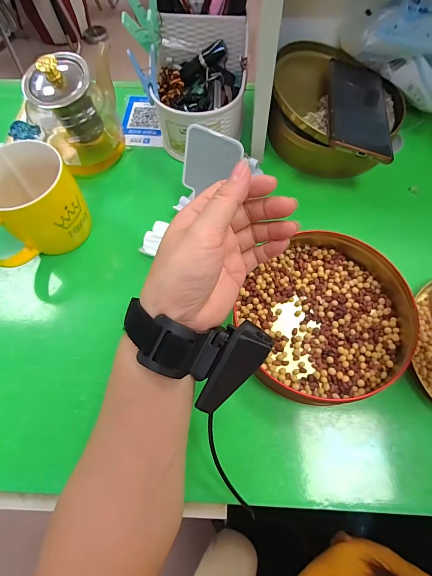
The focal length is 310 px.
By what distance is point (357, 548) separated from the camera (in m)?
0.350

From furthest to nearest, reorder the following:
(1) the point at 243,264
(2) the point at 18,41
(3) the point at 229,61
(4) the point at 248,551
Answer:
(2) the point at 18,41
(3) the point at 229,61
(4) the point at 248,551
(1) the point at 243,264

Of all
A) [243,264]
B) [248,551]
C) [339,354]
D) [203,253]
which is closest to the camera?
[203,253]

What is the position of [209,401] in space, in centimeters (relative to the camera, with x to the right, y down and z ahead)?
(-0.5, 8.3, 22.2)

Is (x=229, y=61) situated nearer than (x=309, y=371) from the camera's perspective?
No

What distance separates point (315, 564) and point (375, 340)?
25.9 centimetres

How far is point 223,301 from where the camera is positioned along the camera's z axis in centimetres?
22.6

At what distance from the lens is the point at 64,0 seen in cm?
160.6

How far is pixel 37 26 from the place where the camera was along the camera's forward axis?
173.5 centimetres

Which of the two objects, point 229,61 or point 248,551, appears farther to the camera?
point 229,61

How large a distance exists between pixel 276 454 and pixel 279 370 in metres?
0.074

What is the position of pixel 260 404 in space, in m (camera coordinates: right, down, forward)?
(0.043, 0.113, 0.290)

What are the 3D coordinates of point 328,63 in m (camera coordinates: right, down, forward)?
(0.146, -0.289, 0.398)

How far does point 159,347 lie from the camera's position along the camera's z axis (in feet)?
0.628

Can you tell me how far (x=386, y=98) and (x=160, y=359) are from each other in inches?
17.26

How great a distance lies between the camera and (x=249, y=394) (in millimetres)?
292

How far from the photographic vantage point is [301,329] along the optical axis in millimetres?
309

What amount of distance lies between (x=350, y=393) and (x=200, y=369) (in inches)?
6.19

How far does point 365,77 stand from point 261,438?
0.466 metres

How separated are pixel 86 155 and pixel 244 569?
0.546 meters

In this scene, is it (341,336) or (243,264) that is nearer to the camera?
(243,264)

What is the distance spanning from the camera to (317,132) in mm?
347

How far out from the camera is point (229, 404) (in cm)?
28.5
